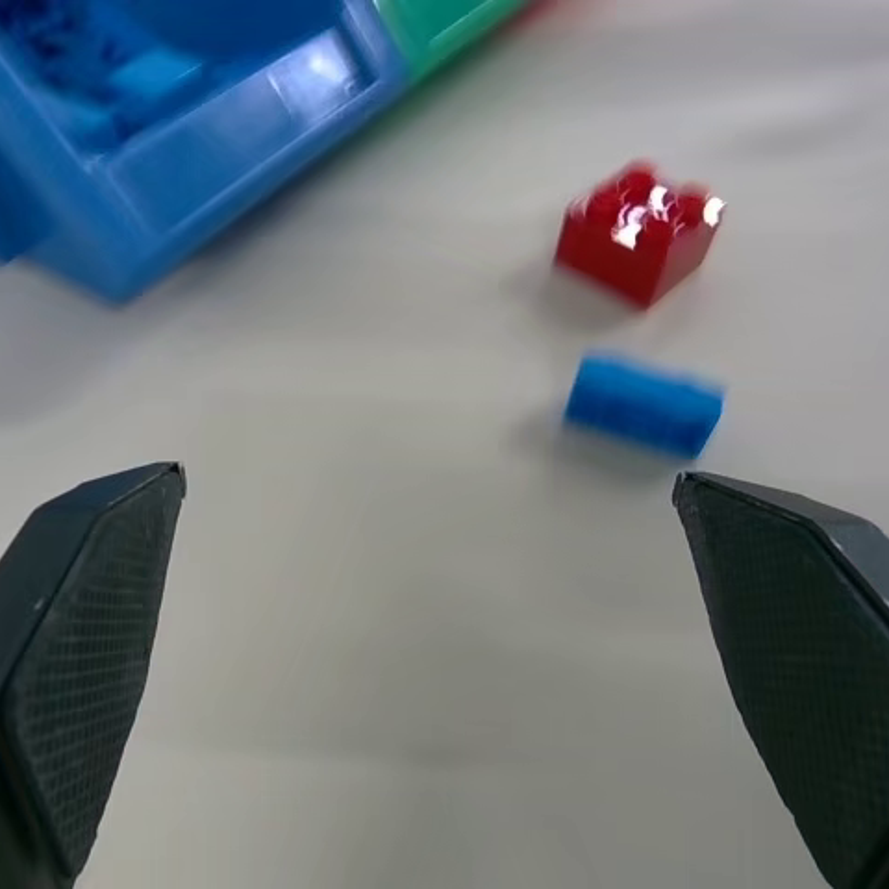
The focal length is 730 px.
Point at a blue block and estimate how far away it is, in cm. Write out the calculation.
Position in the image: (636, 402)
Opposite edges: (574, 382), (715, 427)
Size in the image = √((715 - 574)² + (427 - 382)²) = 148 px
Real size ≈ 3.1 cm
Distance = focal length · real size / size in the image = 730 · 3.1 / 148 = 15.3 cm
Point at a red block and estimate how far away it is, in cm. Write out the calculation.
Position in the image: (641, 232)
Opposite edges: (580, 202), (701, 262)
Size in the image = √((701 - 580)² + (262 - 202)²) = 135 px
Real size ≈ 3.9 cm
Distance = focal length · real size / size in the image = 730 · 3.9 / 135 = 21.1 cm
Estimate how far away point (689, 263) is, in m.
0.202
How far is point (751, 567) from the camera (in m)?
0.082
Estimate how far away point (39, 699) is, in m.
0.061
